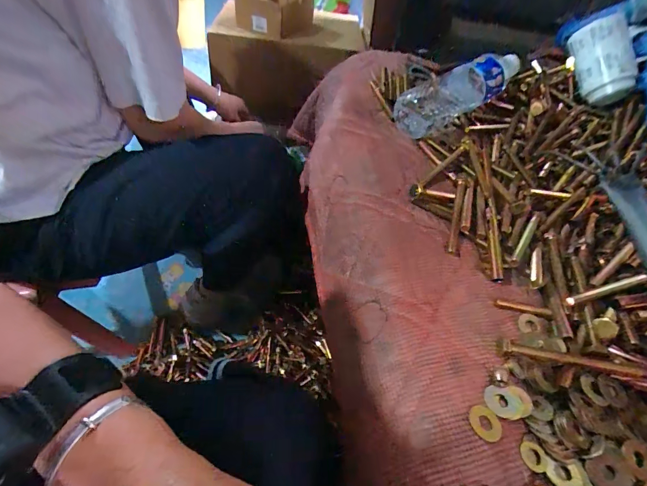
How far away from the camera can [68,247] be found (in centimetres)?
46.6

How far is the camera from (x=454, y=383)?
0.879ft

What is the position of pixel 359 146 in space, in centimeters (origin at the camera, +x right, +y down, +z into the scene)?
(4.5, -12.1, 42.9)

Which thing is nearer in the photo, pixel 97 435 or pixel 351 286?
pixel 97 435

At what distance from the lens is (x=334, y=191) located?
0.445 m

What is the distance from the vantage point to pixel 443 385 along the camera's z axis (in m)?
0.267

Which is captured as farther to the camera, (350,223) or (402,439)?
(350,223)

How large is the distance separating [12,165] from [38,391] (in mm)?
308

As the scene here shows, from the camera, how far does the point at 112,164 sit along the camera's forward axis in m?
0.461

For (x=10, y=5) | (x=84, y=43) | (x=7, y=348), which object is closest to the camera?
(x=7, y=348)

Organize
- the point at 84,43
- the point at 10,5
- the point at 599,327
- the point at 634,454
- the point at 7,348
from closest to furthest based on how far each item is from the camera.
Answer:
the point at 7,348, the point at 634,454, the point at 599,327, the point at 10,5, the point at 84,43

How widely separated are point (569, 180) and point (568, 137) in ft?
0.259

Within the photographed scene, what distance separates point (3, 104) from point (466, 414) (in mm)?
541

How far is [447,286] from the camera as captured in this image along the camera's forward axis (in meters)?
0.328

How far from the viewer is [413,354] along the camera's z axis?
0.282m

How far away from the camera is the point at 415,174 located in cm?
41.6

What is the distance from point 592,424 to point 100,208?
577 mm

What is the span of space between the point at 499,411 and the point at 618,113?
0.457m

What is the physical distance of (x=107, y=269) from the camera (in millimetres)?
505

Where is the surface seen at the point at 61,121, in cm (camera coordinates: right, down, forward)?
(-31.8, -14.8, 41.6)

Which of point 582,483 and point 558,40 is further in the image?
point 558,40

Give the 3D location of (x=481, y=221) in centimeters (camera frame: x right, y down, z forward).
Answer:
(17.3, -2.3, 37.4)

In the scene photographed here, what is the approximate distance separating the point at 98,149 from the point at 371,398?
454mm
